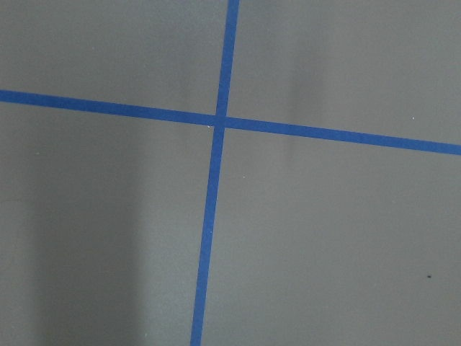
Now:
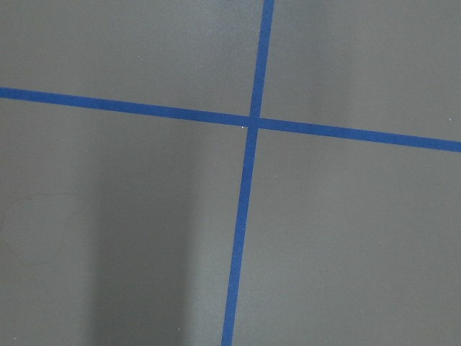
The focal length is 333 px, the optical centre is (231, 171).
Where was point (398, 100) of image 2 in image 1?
[365, 99]
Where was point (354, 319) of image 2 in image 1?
[319, 314]
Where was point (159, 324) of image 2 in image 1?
[125, 332]
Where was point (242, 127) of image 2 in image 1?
[208, 126]
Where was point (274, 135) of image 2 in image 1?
[242, 135]
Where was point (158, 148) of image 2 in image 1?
[117, 150]
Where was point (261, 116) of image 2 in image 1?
[227, 115]
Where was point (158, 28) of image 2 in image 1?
[113, 17]
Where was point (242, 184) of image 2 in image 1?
[209, 185]
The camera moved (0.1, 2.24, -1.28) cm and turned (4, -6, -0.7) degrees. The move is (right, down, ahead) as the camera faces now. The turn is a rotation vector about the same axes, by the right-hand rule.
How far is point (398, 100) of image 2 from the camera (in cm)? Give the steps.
In image 1: (365, 99)
Lens distortion: small
With the camera's turn undone = (365, 99) rotated by (-4, 6, 0.7) degrees = (406, 122)
Shift in y = 122 - 100 = 22 px
Pixels from centre = 122 - 171 = -49 px
Depth = (focal length · move down - pixels from centre · move ahead) / shift = (333 · 2.24 - (-49) · (-1.28)) / 22 = (745.92 - 62.72) / 22 = 683.2 / 22 = 31.1 cm
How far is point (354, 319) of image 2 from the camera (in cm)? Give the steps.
In image 1: (319, 314)
Lens distortion: small
With the camera's turn undone = (319, 314) rotated by (-4, 6, 0.7) degrees = (359, 349)
Shift in y = 349 - 319 = 30 px
Pixels from centre = 349 - 171 = 178 px
Depth = (focal length · move down - pixels from centre · move ahead) / shift = (333 · 2.24 - 178 · (-1.28)) / 30 = (745.92 - (-227.84)) / 30 = 973.76 / 30 = 32.5 cm
